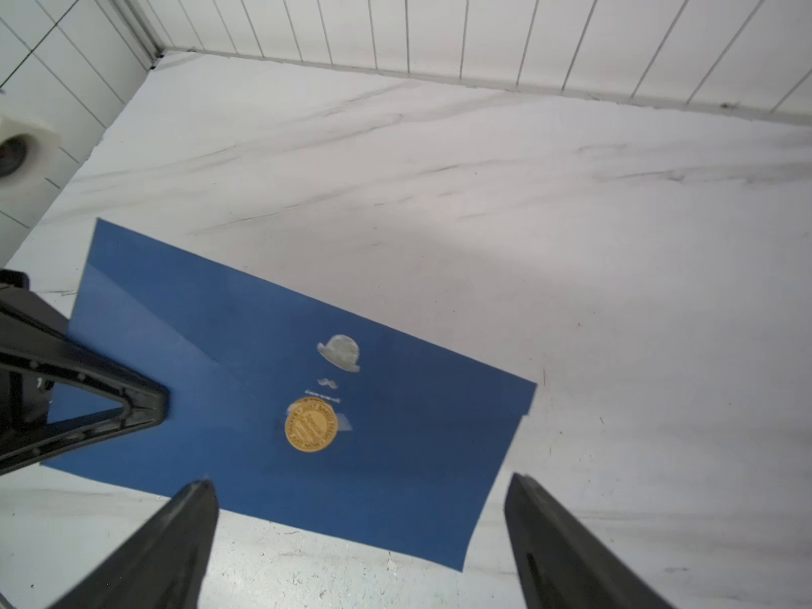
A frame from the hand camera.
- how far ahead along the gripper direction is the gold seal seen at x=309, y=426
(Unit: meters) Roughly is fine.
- Approximately 0.05 meters.
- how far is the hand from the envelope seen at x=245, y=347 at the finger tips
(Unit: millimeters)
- The gap is 79 millimeters.
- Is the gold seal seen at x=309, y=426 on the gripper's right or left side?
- Left!
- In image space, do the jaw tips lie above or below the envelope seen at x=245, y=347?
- In the image, the jaw tips are below the envelope seen at x=245, y=347.
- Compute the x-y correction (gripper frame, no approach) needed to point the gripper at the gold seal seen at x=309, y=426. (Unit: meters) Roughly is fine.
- It's 0.03 meters to the left and 0.03 meters down in the gripper's frame.
